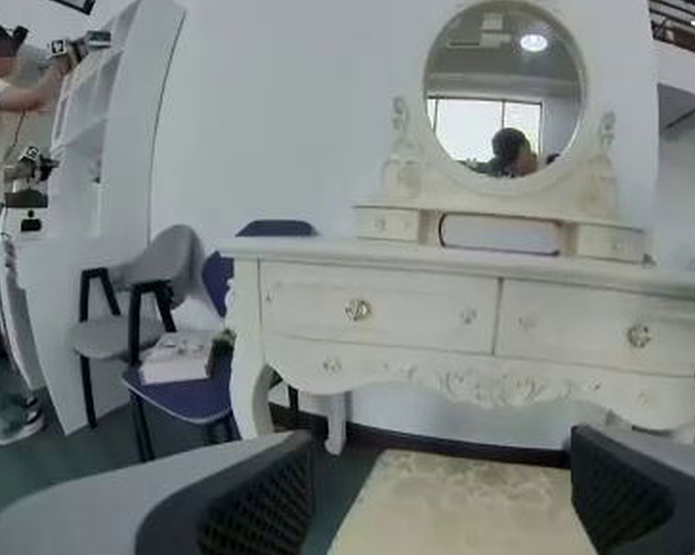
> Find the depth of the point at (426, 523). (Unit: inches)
around 11.4 in
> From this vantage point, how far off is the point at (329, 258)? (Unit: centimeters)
around 43.0 cm
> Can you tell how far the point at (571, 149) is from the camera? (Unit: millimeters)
around 577 mm
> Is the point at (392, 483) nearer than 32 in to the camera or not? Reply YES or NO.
YES
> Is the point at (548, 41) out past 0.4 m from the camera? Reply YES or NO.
YES
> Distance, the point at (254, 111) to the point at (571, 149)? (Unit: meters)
around 1.077 m
